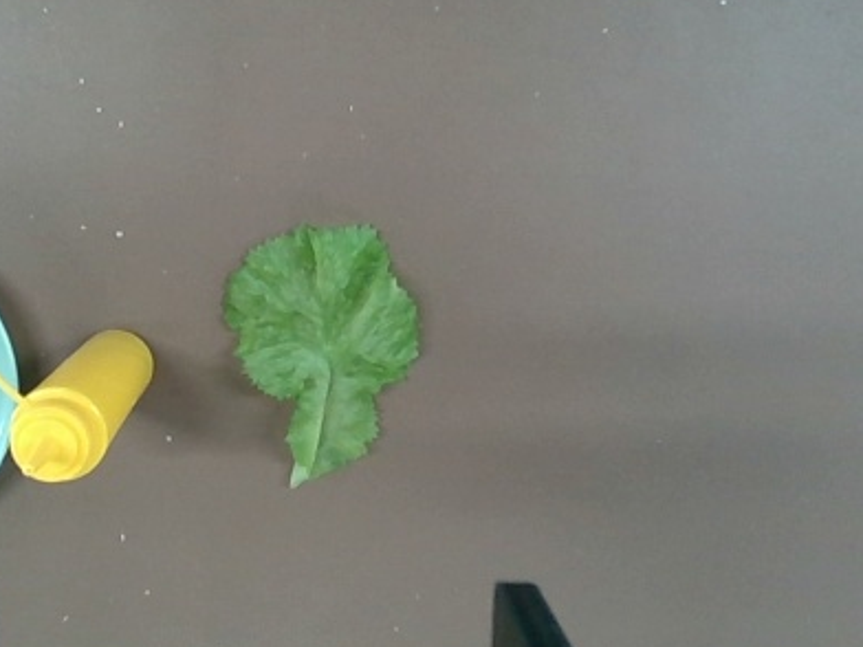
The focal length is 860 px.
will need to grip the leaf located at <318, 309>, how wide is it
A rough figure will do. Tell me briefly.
Somewhere near 11cm.
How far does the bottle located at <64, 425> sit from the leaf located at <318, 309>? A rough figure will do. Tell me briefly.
Somewhere around 19cm.
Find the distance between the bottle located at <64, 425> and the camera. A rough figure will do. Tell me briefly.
Around 40cm.
